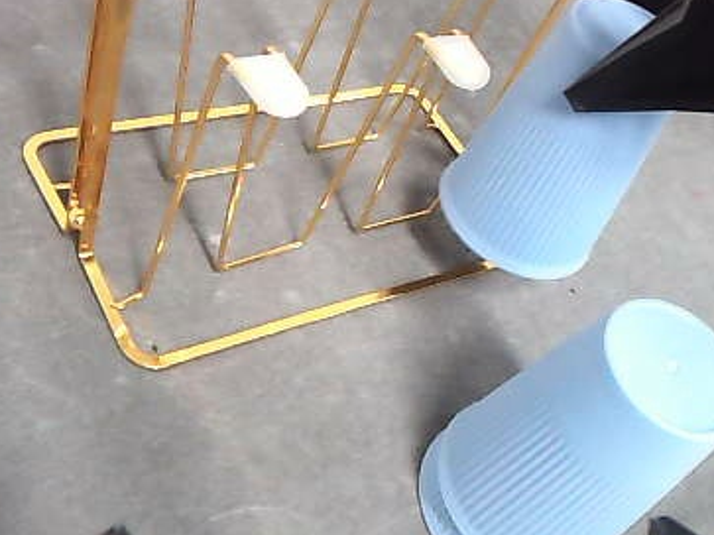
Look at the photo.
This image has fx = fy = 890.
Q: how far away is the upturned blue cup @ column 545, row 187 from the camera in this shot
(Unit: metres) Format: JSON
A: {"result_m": 0.386}
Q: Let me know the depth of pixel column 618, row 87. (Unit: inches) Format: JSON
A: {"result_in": 13.5}
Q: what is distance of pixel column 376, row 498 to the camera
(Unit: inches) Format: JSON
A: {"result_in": 14.7}
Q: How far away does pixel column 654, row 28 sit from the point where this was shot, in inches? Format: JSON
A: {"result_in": 12.9}
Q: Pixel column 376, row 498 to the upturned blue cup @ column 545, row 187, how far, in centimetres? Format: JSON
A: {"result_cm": 15.2}
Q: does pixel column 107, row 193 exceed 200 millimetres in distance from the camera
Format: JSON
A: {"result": true}
